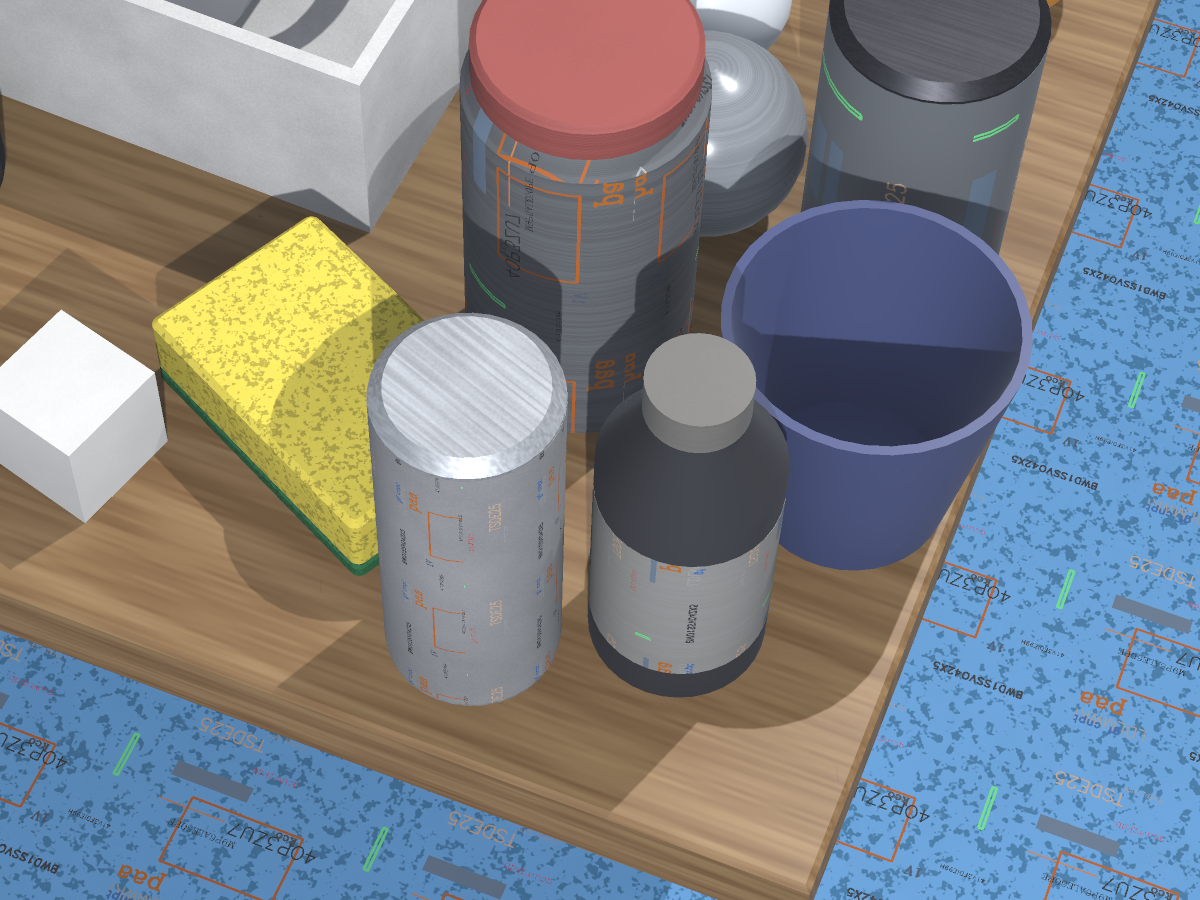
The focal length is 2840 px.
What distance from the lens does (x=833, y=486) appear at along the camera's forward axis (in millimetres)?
819

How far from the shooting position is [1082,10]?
39.41 inches

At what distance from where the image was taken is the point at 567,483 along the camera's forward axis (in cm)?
88.9

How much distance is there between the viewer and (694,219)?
0.835m

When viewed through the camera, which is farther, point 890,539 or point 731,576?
point 890,539

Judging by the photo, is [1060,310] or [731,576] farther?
[1060,310]

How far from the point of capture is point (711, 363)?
2.486 feet

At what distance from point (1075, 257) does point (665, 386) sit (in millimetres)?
1320

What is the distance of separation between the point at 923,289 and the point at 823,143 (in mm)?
56

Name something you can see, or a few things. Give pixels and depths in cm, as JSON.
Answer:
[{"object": "cup", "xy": [876, 369], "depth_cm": 89.1}, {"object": "can", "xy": [469, 504], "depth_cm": 74.6}]

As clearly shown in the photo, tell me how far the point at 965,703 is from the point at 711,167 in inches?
39.02

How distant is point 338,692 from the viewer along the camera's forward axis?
84.7 cm

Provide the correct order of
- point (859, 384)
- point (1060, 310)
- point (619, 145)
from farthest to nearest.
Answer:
point (1060, 310) → point (859, 384) → point (619, 145)

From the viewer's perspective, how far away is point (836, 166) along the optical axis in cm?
87.1

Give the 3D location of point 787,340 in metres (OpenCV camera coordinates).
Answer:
(0.058, -0.034, 0.873)

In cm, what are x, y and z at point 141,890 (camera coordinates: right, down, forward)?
(-28.2, 27.1, 174.6)

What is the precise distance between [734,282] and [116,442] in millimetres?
196

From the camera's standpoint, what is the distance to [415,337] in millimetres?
754
